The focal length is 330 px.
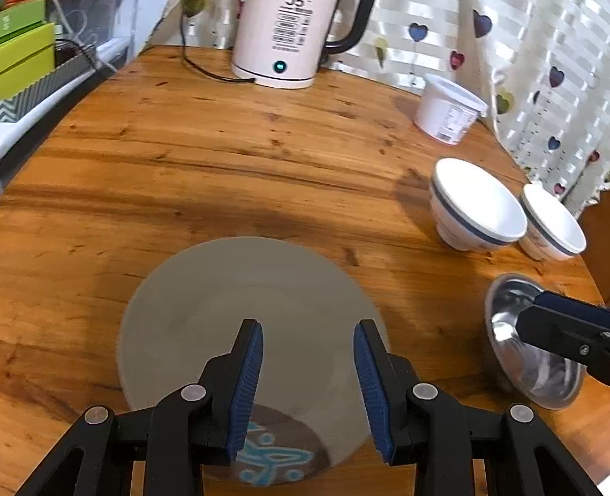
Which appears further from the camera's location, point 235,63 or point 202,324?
point 235,63

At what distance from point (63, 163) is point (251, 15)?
0.339 m

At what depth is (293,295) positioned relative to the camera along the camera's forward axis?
0.206 meters

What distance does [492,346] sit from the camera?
0.195 metres

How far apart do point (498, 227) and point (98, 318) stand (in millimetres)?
369

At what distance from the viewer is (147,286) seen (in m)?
0.170

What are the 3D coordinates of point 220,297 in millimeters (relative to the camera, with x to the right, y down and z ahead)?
(-52, 30, 196)

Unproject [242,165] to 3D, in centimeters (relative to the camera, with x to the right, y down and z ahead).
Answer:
(-6.2, -8.2, 31.6)

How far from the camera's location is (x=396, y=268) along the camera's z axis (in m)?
0.275

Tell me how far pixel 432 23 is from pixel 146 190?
682 mm

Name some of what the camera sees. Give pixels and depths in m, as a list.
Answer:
- white electric kettle [292,31]: 0.404 m
- coaster [270,455]: 0.132 m

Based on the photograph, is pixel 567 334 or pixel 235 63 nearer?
pixel 567 334

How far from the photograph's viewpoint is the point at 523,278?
0.832 feet

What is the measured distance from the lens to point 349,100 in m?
0.507

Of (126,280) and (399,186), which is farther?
(399,186)

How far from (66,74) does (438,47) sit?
29.31 inches

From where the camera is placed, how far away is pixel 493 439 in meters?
0.061

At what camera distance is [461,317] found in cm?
25.7
